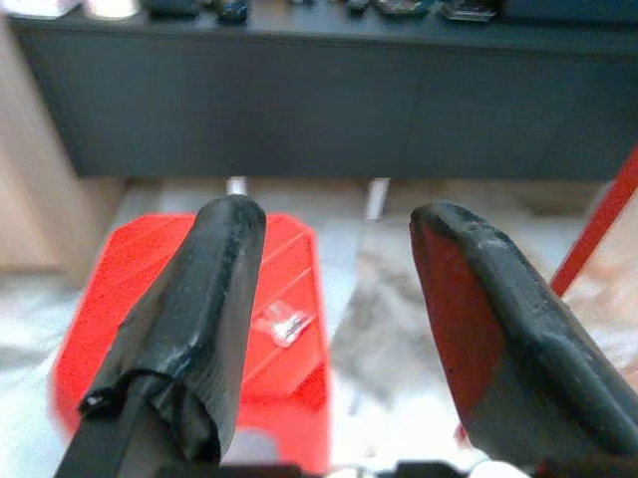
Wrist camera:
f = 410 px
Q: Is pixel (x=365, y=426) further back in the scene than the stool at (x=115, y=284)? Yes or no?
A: yes
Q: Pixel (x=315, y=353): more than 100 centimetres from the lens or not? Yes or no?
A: no
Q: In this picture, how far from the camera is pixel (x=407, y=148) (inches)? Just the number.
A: 36.9
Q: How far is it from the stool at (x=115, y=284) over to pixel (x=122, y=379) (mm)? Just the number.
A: 449
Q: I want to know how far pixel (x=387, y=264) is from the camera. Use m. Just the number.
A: 1.118
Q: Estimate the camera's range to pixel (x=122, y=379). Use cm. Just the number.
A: 6.1
